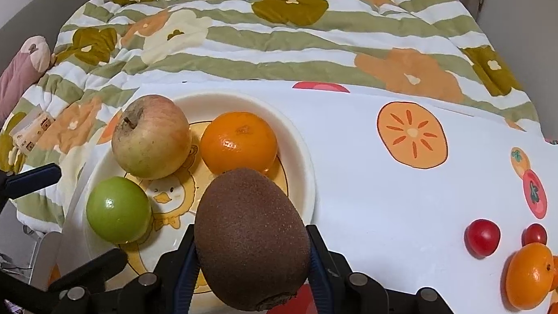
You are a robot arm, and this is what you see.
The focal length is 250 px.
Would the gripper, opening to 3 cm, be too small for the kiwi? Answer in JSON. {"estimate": true}
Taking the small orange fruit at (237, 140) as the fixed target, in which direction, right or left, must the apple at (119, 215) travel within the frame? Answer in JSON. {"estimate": "right"}
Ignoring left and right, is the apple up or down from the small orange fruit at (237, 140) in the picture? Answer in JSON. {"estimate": "down"}
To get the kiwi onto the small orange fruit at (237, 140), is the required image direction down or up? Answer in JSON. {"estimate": "up"}
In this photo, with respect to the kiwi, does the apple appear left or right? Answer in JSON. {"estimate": "left"}
